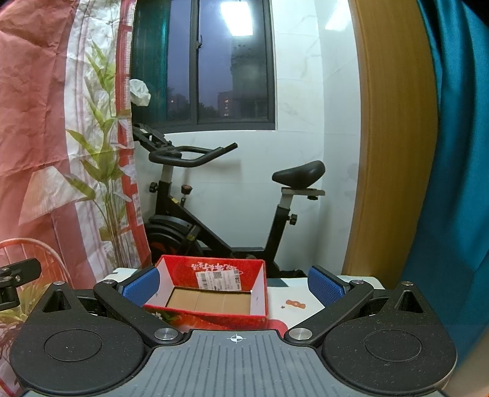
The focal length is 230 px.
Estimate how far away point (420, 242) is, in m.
0.435
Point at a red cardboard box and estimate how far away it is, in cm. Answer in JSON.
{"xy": [201, 293], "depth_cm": 68.2}
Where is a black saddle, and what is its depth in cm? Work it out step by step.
Location: (301, 177)
Opposite edges: (296, 166), (303, 188)
Size in the image = √((303 − 296)² + (188 − 166)²) = 23 px
Real size ≈ 9.9 cm
Depth = focal length × real size ÷ size in the image = 230 × 9.9 ÷ 23 = 99.0 cm
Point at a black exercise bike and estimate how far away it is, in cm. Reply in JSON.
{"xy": [174, 231], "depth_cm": 113.3}
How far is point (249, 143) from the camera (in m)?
1.246
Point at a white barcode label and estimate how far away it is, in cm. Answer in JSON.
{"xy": [221, 280], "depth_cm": 66.9}
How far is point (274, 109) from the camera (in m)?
1.281
